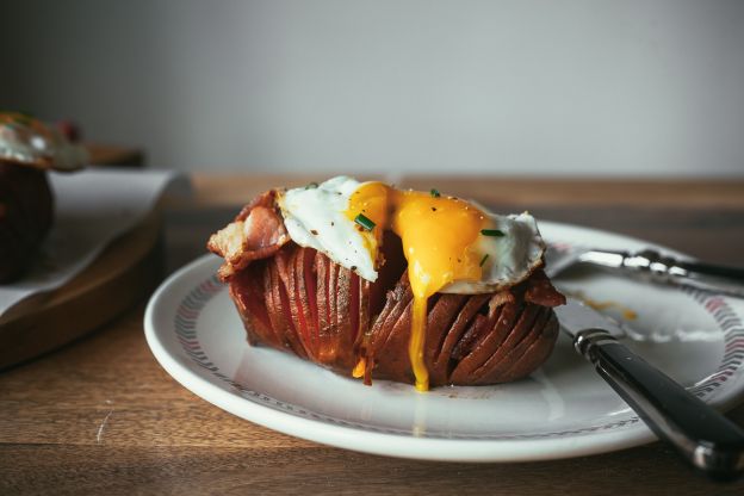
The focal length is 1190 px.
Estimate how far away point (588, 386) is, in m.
0.463
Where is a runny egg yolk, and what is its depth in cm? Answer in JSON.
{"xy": [422, 247], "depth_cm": 45.1}
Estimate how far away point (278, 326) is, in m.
0.481
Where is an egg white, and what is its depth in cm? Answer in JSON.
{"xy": [354, 254], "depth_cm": 45.9}
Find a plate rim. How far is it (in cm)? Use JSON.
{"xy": [369, 435], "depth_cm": 40.5}
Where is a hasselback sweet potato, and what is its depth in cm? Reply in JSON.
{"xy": [376, 310], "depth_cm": 46.6}
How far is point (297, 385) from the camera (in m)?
0.465
